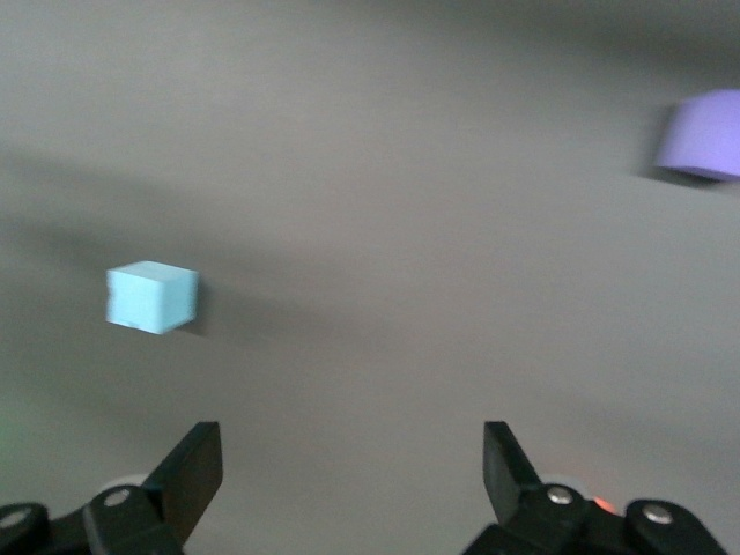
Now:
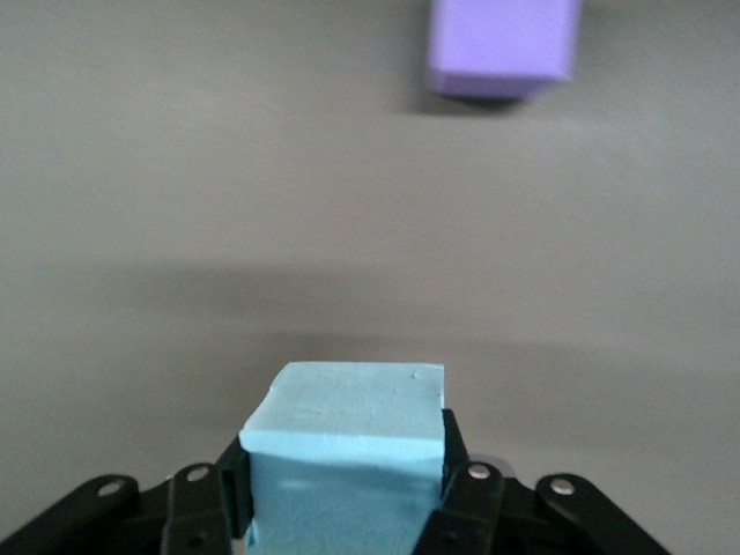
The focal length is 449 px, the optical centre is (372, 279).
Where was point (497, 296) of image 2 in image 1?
[666, 306]
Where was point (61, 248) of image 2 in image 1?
[373, 215]
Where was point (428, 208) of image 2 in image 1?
[635, 238]
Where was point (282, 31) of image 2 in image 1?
[569, 105]
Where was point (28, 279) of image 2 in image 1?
[343, 231]
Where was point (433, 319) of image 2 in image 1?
[616, 312]
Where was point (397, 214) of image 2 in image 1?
[612, 238]
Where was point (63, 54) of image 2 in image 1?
[416, 92]
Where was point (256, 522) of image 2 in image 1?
moved
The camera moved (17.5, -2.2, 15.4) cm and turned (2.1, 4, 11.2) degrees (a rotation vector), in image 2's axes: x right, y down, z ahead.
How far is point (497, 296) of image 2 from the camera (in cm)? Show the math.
Same point in image 1: (666, 306)
Lens distortion: small
Without the rotation = (666, 306) rotated by (-2.1, -4, -11.2) degrees = (625, 269)
Shift in x = 625 − 497 = 128 px
Pixels from centre = 625 − 372 = 253 px
Depth = (focal length × move right − pixels from centre × move ahead) / shift = (449 × 17.5 − 253 × 15.4) / 128 = (7857.5 − 3896.2) / 128 = 3961.3 / 128 = 30.9 cm
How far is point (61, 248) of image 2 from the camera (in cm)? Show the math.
Same point in image 1: (373, 215)
Lens distortion: small
Without the rotation = (373, 215) rotated by (-2.1, -4, -11.2) degrees = (331, 236)
Shift in x = 331 − 61 = 270 px
Pixels from centre = 331 − 372 = -41 px
Depth = (focal length × move right − pixels from centre × move ahead) / shift = (449 × 17.5 − (-41) × 15.4) / 270 = (7857.5 − (-631.4)) / 270 = 8488.9 / 270 = 31.4 cm
